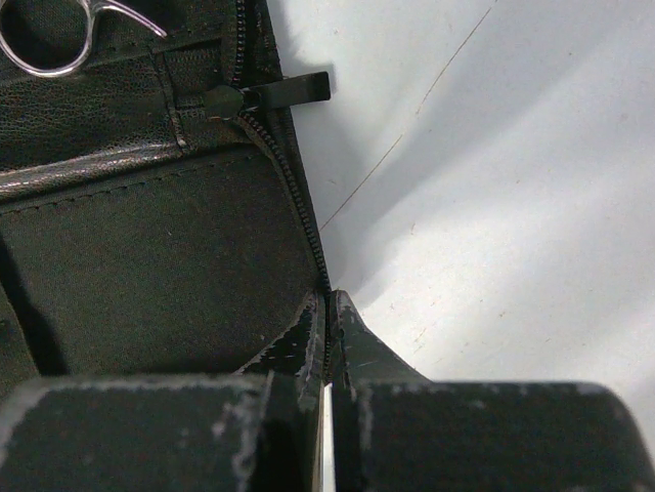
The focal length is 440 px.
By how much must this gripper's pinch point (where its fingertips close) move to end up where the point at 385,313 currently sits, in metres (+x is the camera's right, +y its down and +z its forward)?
(0.024, 0.010, 0.034)

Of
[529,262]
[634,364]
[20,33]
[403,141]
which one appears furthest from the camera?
[634,364]

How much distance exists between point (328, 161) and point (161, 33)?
0.063 meters

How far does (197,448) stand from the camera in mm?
31

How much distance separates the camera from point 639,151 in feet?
0.544

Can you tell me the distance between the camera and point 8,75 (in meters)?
0.125

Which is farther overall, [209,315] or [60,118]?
[209,315]

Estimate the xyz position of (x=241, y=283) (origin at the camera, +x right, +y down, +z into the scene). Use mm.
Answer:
(-32, 14, 163)

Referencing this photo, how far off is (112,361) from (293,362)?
0.115 metres

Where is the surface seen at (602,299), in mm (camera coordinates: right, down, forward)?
(124, 24, 197)

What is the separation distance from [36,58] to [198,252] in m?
0.073

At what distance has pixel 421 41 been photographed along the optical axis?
139 millimetres

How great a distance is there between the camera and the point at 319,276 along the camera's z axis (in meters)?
0.164

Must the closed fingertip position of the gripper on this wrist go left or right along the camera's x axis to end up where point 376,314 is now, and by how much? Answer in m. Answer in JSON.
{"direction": "right", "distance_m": 0.020}

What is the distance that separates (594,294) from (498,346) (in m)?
0.048

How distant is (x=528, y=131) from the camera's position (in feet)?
0.513

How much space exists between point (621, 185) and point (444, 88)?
3.38 inches

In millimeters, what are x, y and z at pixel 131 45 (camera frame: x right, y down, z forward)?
(-56, -57, 126)

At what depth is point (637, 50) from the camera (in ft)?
0.489

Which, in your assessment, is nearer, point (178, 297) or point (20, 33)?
point (20, 33)

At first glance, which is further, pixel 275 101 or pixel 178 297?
pixel 178 297

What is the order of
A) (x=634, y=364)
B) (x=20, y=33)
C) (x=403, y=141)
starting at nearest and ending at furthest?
(x=20, y=33)
(x=403, y=141)
(x=634, y=364)

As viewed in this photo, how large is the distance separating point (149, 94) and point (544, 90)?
130mm

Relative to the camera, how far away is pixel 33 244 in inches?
5.78

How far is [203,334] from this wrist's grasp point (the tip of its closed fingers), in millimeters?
54

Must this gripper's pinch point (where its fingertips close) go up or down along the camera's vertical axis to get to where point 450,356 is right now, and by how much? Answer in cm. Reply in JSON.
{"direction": "down", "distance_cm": 3.2}

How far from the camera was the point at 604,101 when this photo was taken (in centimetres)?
15.5
